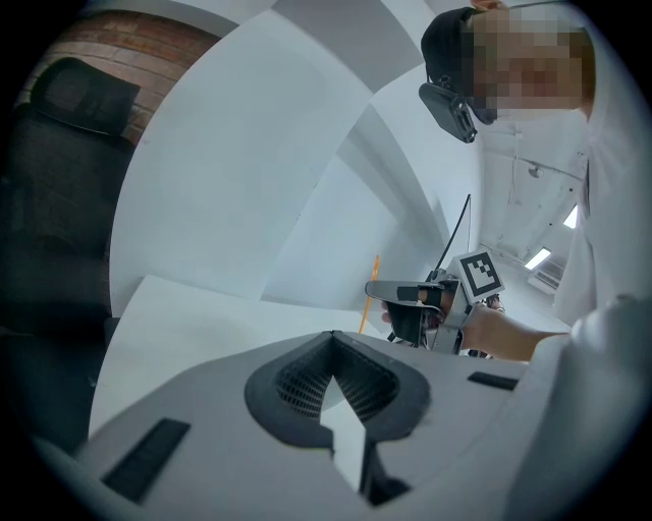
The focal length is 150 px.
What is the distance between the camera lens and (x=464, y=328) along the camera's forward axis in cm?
15.1

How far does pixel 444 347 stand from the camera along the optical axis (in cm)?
16.2

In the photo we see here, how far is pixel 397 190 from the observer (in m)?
0.792

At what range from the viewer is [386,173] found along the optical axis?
699 mm

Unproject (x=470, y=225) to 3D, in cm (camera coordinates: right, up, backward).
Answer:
(118.6, 28.5, -99.7)

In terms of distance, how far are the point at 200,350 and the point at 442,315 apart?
373 millimetres

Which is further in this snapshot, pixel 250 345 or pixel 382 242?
pixel 382 242

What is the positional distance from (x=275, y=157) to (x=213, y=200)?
0.536 feet

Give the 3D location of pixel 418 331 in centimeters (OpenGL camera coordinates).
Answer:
(14.4, -11.5, -21.2)

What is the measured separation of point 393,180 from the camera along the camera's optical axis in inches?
28.95

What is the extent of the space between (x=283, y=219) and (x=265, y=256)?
0.353 feet

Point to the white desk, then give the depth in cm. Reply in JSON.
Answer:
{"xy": [203, 327], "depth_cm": 23.1}

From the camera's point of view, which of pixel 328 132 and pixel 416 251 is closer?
pixel 328 132

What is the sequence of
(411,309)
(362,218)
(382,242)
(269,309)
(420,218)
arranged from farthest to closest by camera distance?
1. (420,218)
2. (382,242)
3. (362,218)
4. (269,309)
5. (411,309)

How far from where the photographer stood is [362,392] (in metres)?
0.071

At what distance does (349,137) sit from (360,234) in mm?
451

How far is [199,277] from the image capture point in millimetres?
303

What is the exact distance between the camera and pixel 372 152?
0.602 meters
